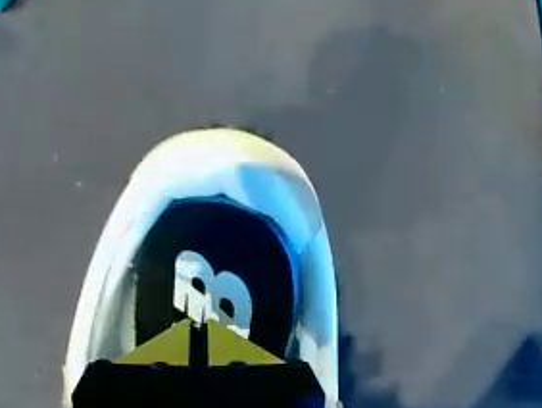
From where this photo was taken, how far away is the insole located at (212, 251)?
[A] 13.4 centimetres
[B] 6.6 centimetres
A
What's the depth of pixel (383, 239) in this frame?
[A] 42.6 centimetres
[B] 157.8 centimetres
[C] 22.1 centimetres
[D] 82.0 centimetres
C
Is the gap between the camera and pixel (479, 280) smaller than 30 centimetres?
[A] No
[B] Yes
B
How far apart are pixel (383, 239) and the insole located at (212, 251) in real space, point to point?
[A] 20.2 centimetres
[B] 12.0 centimetres
B
How do pixel (462, 322) and pixel (298, 295) compare, which is closer to the camera?
[A] pixel (462, 322)
[B] pixel (298, 295)
B
